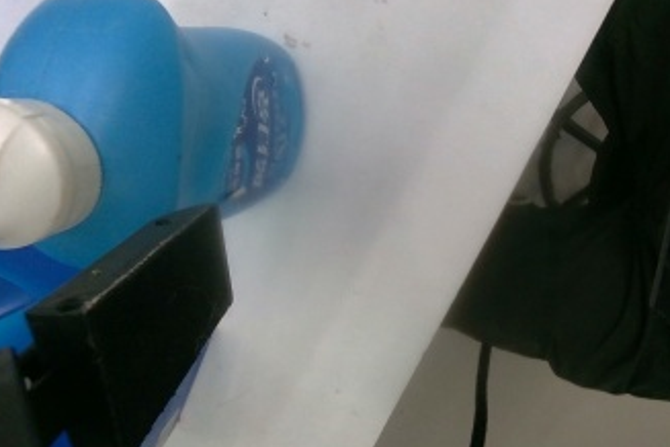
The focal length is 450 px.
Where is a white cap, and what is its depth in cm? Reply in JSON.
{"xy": [17, 175], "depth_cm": 9.2}
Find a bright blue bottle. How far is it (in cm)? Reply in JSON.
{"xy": [156, 91], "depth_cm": 12.1}
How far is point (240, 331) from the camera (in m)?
0.312
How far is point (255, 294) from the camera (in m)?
0.305
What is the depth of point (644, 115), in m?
0.382
